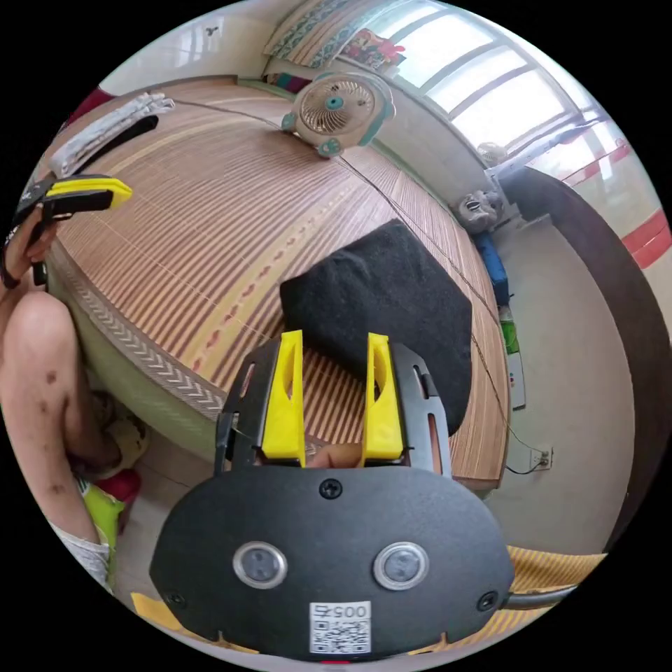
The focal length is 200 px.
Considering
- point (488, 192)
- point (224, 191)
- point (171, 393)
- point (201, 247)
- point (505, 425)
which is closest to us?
point (171, 393)

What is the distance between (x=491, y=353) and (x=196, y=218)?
3.346 ft

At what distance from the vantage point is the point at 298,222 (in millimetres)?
349

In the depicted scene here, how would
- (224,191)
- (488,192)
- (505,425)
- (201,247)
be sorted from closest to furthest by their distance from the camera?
(201,247) < (224,191) < (505,425) < (488,192)

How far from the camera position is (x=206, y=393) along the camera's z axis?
201 mm

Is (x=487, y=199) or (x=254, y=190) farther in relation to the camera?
(x=487, y=199)

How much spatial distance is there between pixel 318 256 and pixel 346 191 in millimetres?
321

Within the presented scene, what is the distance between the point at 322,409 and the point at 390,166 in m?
1.37

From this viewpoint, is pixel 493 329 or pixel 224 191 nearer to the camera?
pixel 224 191

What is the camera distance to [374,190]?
1.924ft

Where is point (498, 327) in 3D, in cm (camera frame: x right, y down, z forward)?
(87.5, -6.5, 86.3)

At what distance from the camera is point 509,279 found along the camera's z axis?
116.5 centimetres

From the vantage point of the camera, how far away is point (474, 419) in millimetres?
474

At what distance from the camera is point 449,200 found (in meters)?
1.32

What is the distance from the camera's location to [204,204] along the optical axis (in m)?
0.26

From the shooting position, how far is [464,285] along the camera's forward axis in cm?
72.9

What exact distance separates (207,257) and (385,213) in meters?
0.53

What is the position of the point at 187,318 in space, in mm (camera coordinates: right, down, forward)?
(-195, -28, 211)

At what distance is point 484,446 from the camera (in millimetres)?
481

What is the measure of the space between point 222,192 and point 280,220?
0.449ft

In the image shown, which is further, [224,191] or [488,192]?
[488,192]

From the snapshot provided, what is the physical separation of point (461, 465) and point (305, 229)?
0.68 meters

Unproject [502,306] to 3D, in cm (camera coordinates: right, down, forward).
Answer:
(120.6, -24.5, 112.4)
